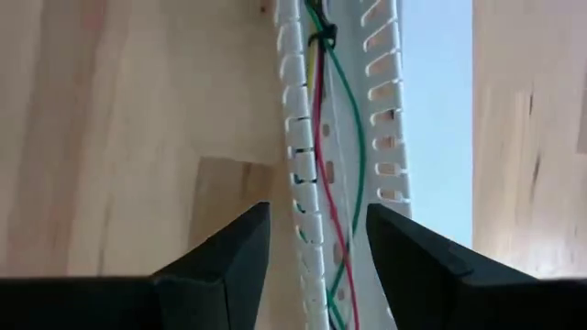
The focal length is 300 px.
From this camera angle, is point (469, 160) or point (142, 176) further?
point (469, 160)

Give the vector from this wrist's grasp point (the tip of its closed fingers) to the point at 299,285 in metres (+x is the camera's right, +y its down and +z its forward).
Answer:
(-0.007, 0.054, 0.072)

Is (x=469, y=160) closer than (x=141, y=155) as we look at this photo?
No

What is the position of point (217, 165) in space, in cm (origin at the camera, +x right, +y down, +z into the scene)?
(-4.3, 0.0, 17.1)

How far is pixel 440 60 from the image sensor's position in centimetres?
19.8

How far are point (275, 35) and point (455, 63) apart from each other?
12.4 cm

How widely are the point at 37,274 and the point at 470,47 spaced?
29.5 centimetres

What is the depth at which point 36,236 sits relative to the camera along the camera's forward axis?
15.3cm

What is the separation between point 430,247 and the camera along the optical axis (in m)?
0.071

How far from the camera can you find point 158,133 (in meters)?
0.164

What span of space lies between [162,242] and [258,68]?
0.113m

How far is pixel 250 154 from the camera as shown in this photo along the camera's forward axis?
6.86 inches

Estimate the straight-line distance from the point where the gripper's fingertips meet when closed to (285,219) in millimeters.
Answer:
73

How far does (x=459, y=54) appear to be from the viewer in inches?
7.93

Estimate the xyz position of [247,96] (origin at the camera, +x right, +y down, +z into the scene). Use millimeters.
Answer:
(-27, -40, 173)

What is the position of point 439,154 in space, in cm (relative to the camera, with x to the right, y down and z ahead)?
(9.8, -0.8, 19.9)

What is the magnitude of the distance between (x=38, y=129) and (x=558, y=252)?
0.349 metres

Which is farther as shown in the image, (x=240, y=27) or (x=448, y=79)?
(x=448, y=79)

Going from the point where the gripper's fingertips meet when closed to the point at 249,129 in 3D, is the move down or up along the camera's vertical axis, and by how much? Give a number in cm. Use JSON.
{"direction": "up", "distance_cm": 4.0}

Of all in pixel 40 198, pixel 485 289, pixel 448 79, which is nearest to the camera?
pixel 485 289

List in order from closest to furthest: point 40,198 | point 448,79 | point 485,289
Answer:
point 485,289 < point 40,198 < point 448,79

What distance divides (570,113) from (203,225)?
0.276 m

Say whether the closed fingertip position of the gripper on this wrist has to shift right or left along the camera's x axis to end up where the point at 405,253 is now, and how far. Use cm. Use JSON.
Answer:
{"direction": "right", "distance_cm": 1.9}

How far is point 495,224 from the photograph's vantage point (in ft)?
0.690

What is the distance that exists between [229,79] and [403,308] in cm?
14.4

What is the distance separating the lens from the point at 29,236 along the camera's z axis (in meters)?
0.152

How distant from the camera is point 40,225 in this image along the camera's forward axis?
0.153m
